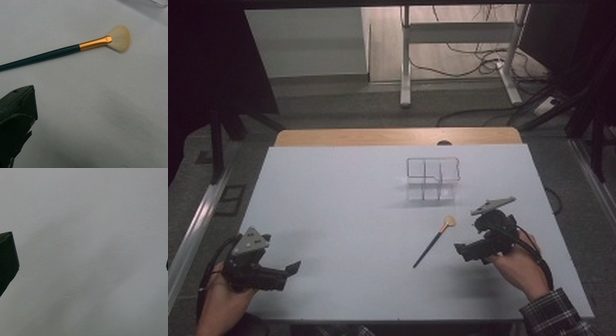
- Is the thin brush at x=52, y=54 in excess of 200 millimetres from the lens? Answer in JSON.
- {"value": false}
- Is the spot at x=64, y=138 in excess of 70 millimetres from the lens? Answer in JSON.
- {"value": true}
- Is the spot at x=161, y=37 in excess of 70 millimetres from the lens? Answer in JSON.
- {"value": true}
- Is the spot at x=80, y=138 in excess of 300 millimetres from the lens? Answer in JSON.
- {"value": false}
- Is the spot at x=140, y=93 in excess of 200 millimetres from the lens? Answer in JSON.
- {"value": false}
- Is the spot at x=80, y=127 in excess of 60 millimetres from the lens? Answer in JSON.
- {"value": true}
